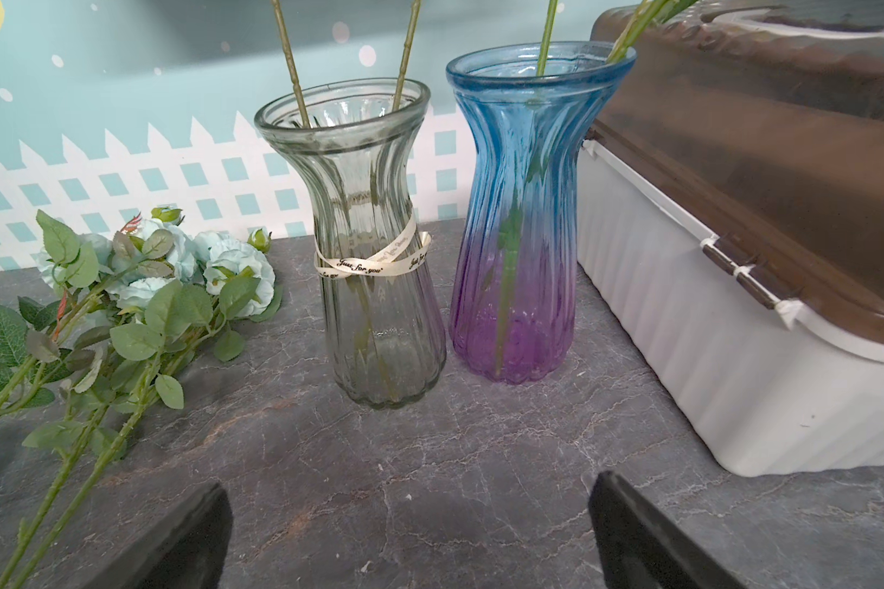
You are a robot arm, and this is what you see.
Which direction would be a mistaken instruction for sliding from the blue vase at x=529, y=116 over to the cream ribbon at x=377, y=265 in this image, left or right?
Right.
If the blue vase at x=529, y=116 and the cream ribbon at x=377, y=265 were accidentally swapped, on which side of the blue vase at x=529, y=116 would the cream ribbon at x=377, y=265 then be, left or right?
Right.
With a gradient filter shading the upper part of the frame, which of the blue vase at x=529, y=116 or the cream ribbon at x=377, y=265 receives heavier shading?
The blue vase.
